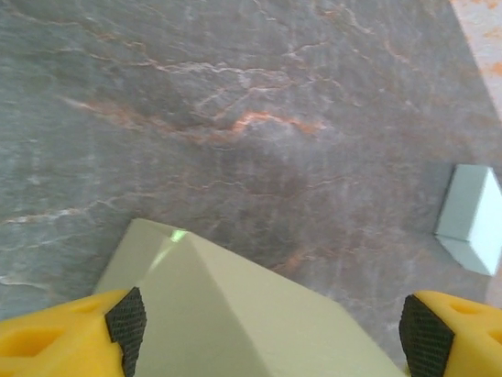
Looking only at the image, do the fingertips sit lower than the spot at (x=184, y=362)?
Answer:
No.
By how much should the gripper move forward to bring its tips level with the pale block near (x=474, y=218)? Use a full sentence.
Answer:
The forward distance from the fingertips along the gripper's axis to the pale block near (x=474, y=218) is 30.0 centimetres.
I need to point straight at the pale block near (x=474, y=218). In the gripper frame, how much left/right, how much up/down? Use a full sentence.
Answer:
The in-plane displacement from the gripper axis to the pale block near (x=474, y=218) amounts to 24.4 centimetres to the right and 16.6 centimetres down.
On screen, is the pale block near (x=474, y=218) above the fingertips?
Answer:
Yes.
